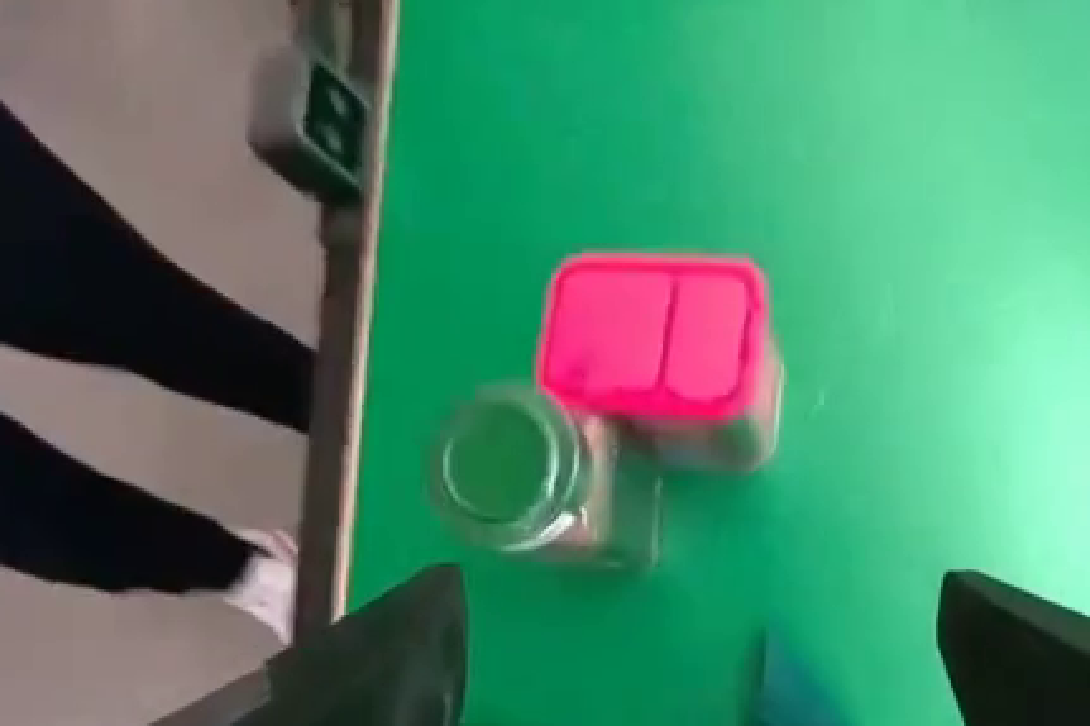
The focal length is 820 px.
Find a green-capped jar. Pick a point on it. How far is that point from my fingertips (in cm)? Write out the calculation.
Where the fingertips would meet: at (715, 599), depth ≈ 10.9 cm
Green-capped jar: at (547, 489), depth ≈ 21.4 cm
Forward = object depth - fingertip depth = 21.4 - 10.9 = 10.5 cm
Right of the fingertips ≈ -3.4 cm
Down from the fingertips ≈ -1.1 cm
Distance = sqrt(forward^2 + right^2 + down^2) = sqrt(10.5^2 + (-3.4)^2 + (-1.1)^2) = 11.1 cm
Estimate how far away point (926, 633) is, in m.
0.28
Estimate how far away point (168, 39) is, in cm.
149.5
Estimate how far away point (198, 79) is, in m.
1.45
